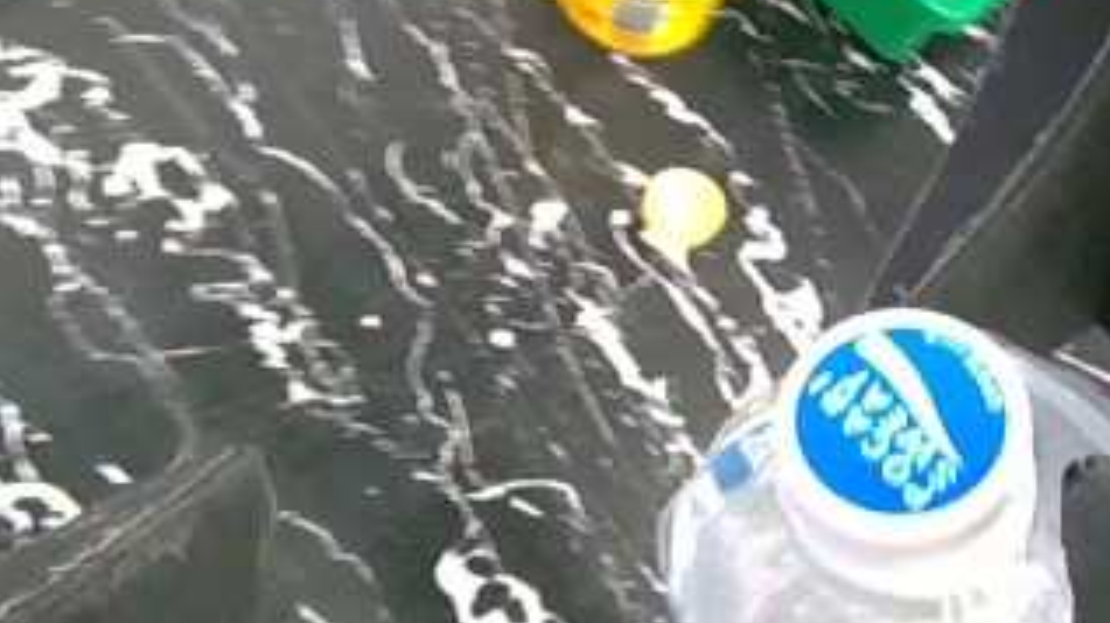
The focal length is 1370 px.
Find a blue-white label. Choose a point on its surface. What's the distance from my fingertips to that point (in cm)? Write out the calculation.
Where the fingertips would meet: pixel (656, 477), depth ≈ 14.9 cm
Blue-white label: pixel (898, 418), depth ≈ 15.6 cm
Forward = object depth - fingertip depth = 15.6 - 14.9 = 0.7 cm
Right of the fingertips ≈ 2.8 cm
Down from the fingertips ≈ -0.6 cm
Distance = √(forward² + right² + down²) = √(0.7² + 2.8² + (-0.6)²) = 2.9 cm
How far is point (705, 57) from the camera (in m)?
0.589
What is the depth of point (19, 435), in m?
0.454
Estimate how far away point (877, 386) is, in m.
0.159
